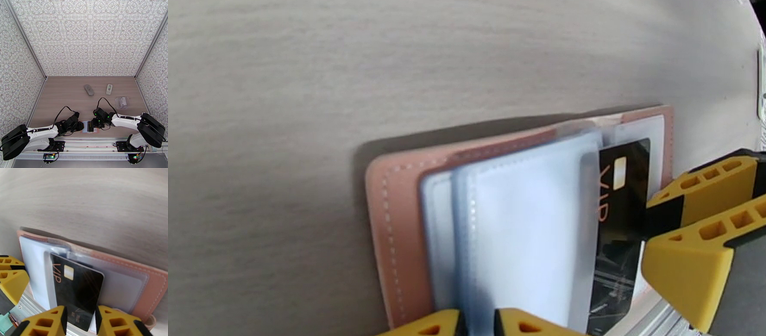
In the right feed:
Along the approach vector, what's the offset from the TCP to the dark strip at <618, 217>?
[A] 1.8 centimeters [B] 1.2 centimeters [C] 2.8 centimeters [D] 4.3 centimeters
[D] 4.3 centimeters

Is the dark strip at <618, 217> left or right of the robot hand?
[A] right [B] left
[A] right

